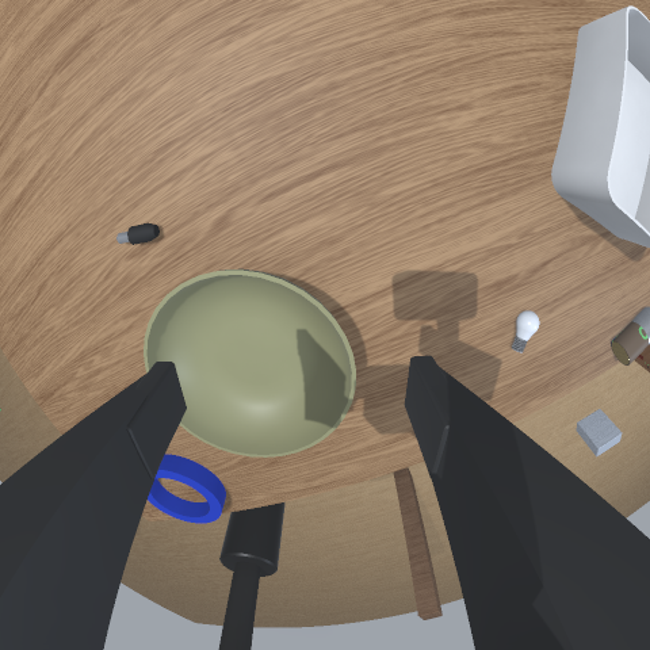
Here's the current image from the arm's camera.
### Going by the picture from the wrist, should the gripper shift up or shift down to point at the roll of tape at <194, 478>?
Down.

### In tool terms, how much left/right and up/down until the tool tip points at the bin at <633, 156>?
29.5 cm to the right, 13.2 cm up.

### Which lies nearer to the arm's fingertips, the plug at <138, 233> or the battery at <637, 336>?
The plug.

### The bulb at <524, 329> on the left side of the tool?
No.

